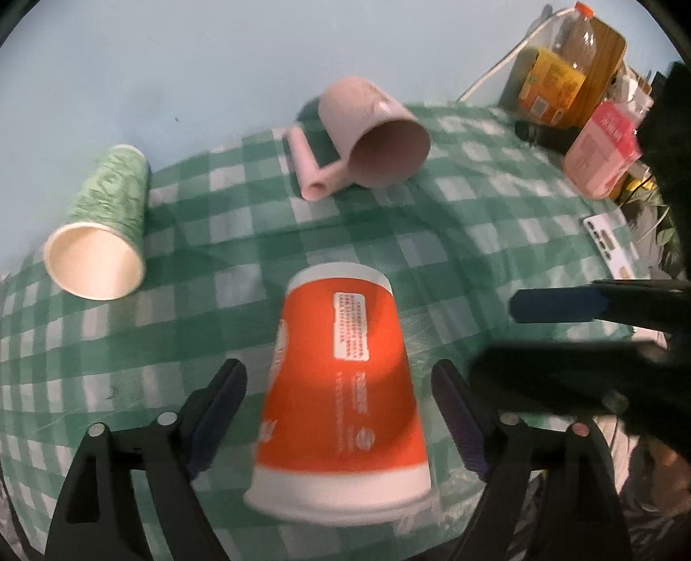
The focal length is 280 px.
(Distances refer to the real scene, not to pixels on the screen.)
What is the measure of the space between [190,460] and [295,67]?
31.0 centimetres

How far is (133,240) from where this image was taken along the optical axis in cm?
14.7

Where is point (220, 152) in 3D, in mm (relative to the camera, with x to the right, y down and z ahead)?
(-130, -135, 247)

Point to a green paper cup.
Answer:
(101, 226)

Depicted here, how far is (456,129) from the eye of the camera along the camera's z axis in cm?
29.3

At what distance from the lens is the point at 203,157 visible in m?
0.24

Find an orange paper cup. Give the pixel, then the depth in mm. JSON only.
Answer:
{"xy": [344, 389], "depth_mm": 96}

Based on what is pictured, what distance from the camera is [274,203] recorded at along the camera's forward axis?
219 mm

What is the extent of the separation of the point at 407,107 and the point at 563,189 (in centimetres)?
23.7

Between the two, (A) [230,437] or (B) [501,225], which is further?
(B) [501,225]

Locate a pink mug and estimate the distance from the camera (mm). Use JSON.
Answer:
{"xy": [376, 136], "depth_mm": 231}

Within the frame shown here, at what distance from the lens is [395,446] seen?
0.08m

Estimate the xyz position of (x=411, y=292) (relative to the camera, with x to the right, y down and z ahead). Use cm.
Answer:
(4.7, 0.9, 19.3)

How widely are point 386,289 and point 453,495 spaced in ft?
0.48

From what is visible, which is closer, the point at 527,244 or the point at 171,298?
the point at 171,298

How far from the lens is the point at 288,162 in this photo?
242 mm

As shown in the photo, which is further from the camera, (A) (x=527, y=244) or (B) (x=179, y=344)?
(A) (x=527, y=244)

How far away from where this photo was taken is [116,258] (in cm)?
15.6

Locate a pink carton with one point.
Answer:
(603,157)

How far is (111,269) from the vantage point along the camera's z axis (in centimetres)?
16.4

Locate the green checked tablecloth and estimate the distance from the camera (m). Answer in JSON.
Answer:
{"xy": [475, 217], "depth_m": 0.229}

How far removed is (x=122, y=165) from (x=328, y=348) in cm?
22.8
